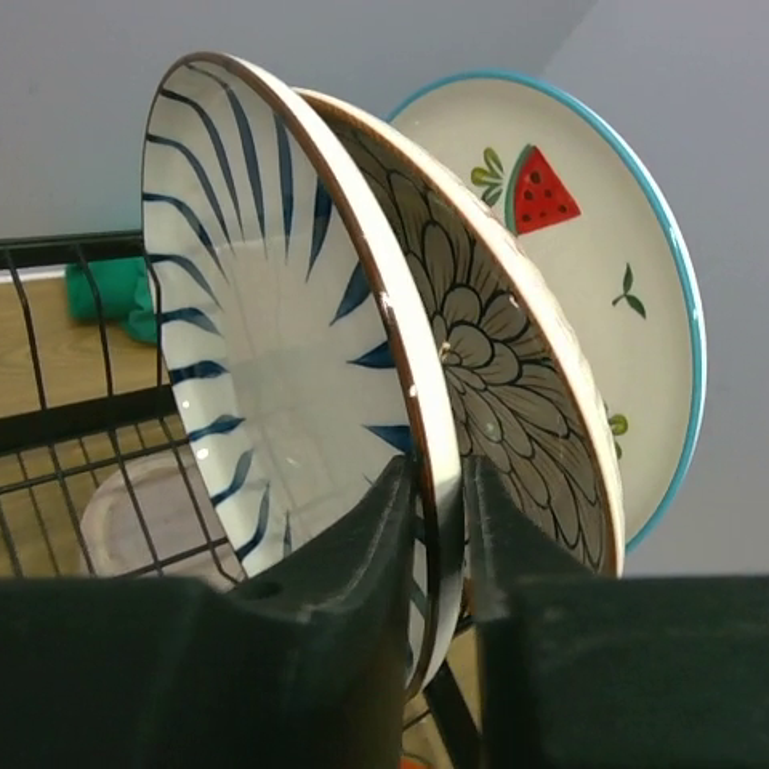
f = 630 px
Operator: If the hand keeps moving straight where it points, how far until the fingertips are level with the black floral plate seen at x=497, y=401?
Robot: Around 14 mm forward.
Operator: If the hand keeps moving straight where it points, how far until the fingertips are level with the red-fruit plate seen at x=609, y=241?
Robot: Around 94 mm forward.
Operator: How far must I translate sideways so my jaws align with the black floral plate seen at x=497, y=401?
Robot: Something like 13 mm right.
Operator: Which way, and how far, should the hand shift sideways to be centered on the red-fruit plate seen at x=609, y=241?
Robot: Close to 55 mm right.
